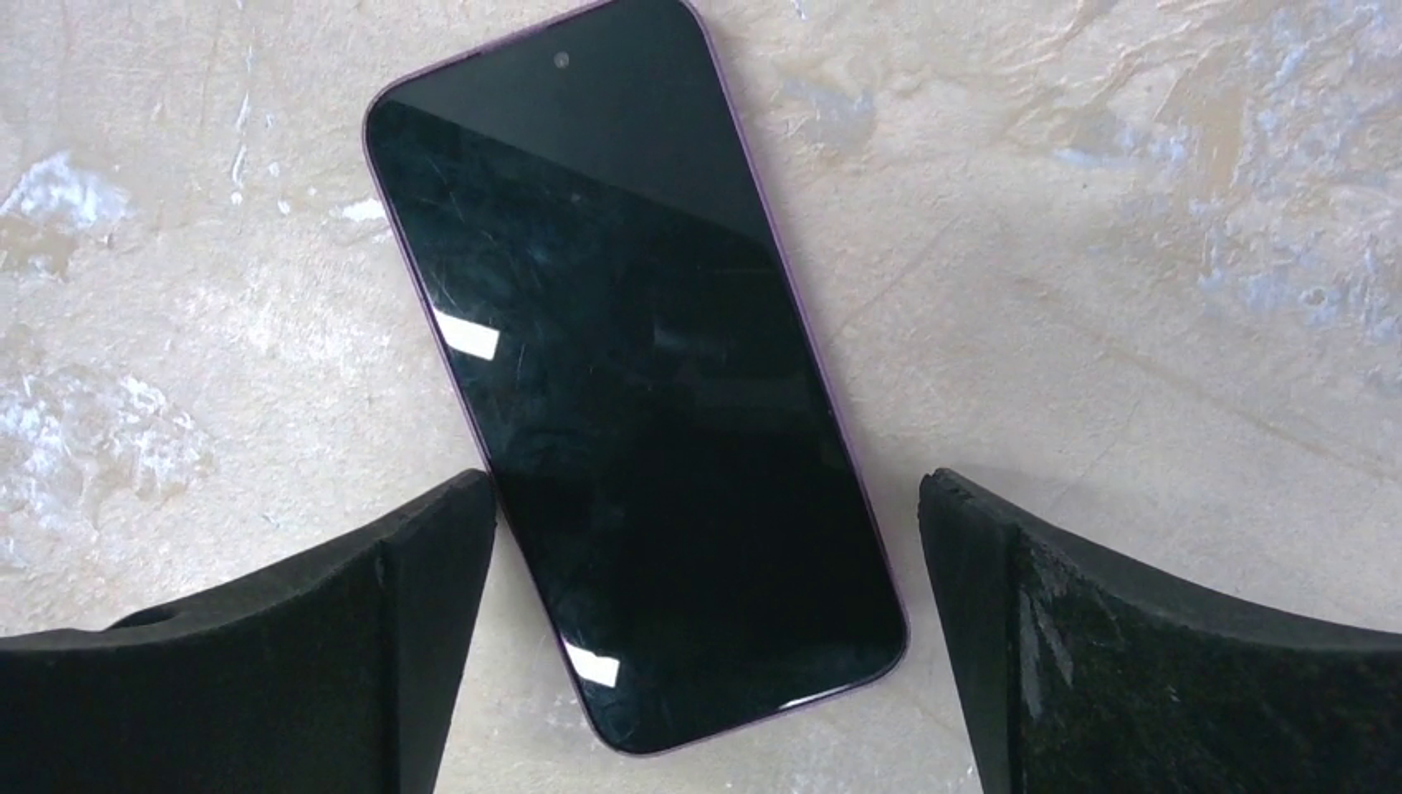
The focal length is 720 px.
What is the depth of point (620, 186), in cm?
14.5
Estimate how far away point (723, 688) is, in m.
0.154
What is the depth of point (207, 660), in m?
0.064
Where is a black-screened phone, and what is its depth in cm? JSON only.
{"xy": [635, 373], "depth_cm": 15.0}
